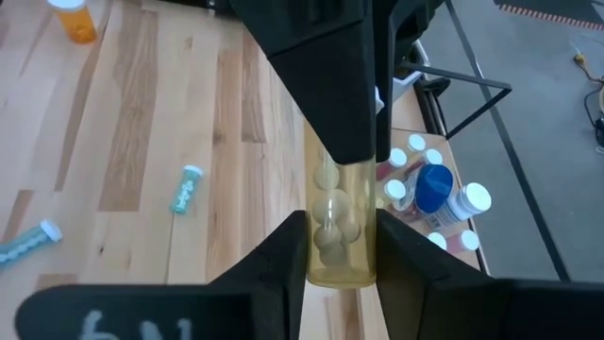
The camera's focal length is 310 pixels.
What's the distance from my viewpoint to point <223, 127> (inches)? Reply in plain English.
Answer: The range from the camera to point <223, 127> is 19 inches.
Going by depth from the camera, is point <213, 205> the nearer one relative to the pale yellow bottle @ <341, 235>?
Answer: no
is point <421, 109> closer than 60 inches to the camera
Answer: yes
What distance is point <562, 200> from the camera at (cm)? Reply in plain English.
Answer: In camera coordinates, point <562, 200> has a depth of 190 centimetres.
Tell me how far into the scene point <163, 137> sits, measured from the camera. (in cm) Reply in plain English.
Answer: Point <163, 137> appears at a camera distance of 45 centimetres.
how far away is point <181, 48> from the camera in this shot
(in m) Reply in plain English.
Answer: Relative to the camera, point <181, 48> sits at a depth of 0.53 metres.
